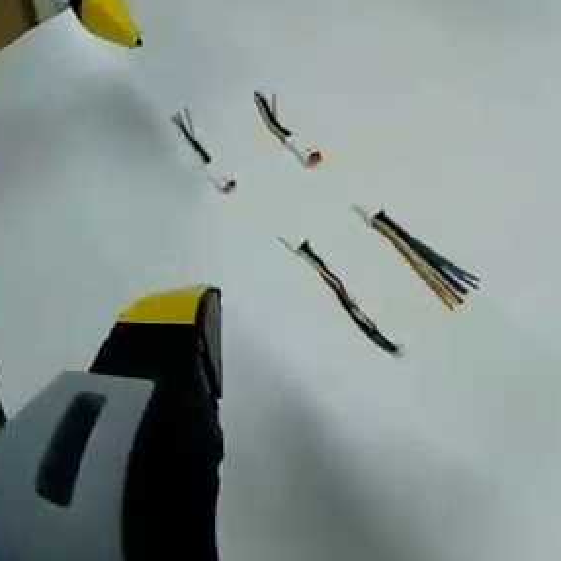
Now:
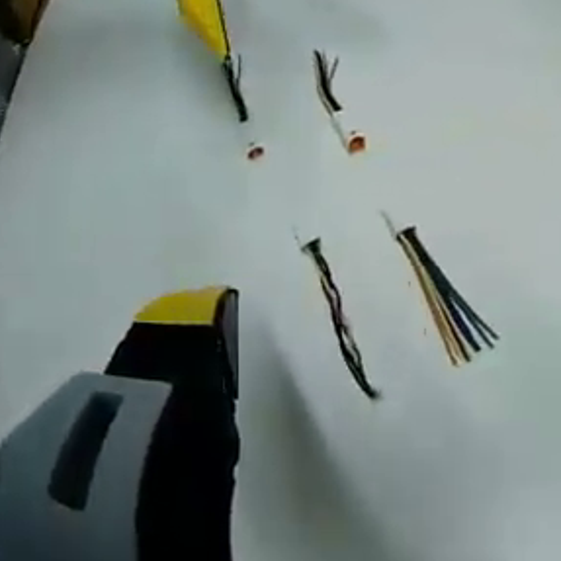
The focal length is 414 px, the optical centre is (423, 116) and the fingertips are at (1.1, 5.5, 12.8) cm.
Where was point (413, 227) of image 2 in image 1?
[382, 211]
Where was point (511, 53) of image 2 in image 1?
[422, 58]
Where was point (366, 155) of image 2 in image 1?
[325, 165]
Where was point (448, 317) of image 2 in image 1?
[435, 274]
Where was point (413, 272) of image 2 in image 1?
[394, 247]
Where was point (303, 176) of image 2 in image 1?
[275, 196]
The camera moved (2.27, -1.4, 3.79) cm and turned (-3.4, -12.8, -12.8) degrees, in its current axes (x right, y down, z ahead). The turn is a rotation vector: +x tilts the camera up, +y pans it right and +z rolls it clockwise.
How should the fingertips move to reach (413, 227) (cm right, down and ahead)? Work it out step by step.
In image 1: (382, 211)
Lens distortion: small
Without the rotation = (382, 211) rotated by (3.4, 12.8, 12.8) degrees = (457, 184)
Disparity in x = 457 - 413 = 44 px
Pixels from centre = 457 - 423 = 34 px
Depth = (focal length * move right - pixels from centre * move ahead) / disparity = (414 * 2.27 - 34 * 3.79) / 44 = (939.78 - 128.86) / 44 = 810.92 / 44 = 18.4 cm
Right of the camera ≈ -0.5 cm
Down from the camera ≈ 5.1 cm
From the fingertips = (right, down, depth) - fingertips = (-0.5, 5.1, 18.4) - (1.1, 5.5, 12.8) = (-1.6, -0.4, 5.6) cm
Is that point where the fingertips would close? no
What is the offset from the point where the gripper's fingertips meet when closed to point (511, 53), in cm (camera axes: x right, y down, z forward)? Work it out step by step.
In image 1: (422, 58)
Lens distortion: too large to triangulate
Depth ≈ 30.6 cm
Right of the camera = (x - centre x) * depth / focal length = (511 - 423) * 30.6 / 414 = 6.5 cm
Down from the camera = (y - centre y) * depth / focal length = (53 - 116) * 30.6 / 414 = -4.7 cm
From the fingertips = (right, down, depth) - fingertips = (6.5, -4.7, 30.6) - (1.1, 5.5, 12.8) = (5.4, -10.2, 17.8) cm
Is that point where the fingertips would close? no
